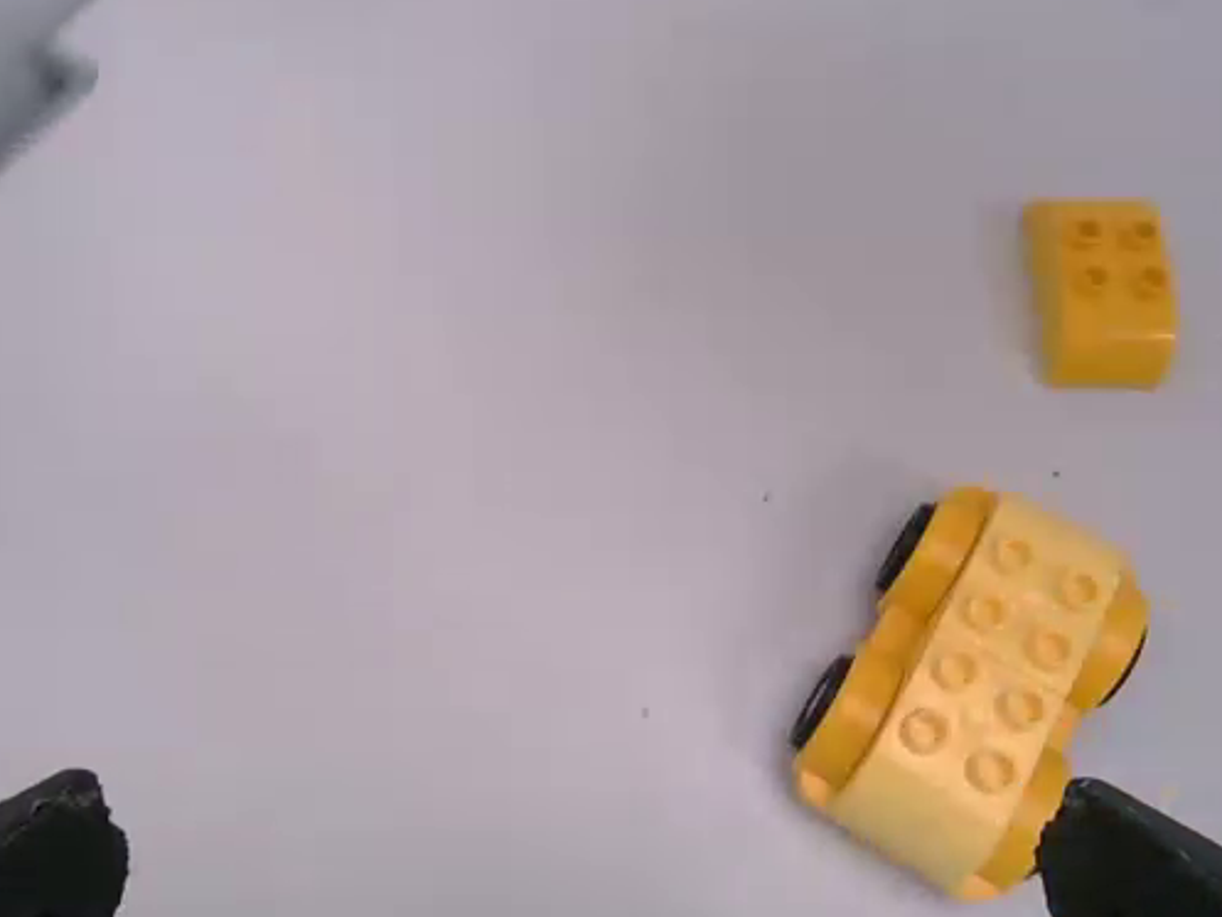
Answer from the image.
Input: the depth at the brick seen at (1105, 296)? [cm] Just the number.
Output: 27.5
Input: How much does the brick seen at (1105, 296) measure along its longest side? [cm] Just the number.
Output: 5.8
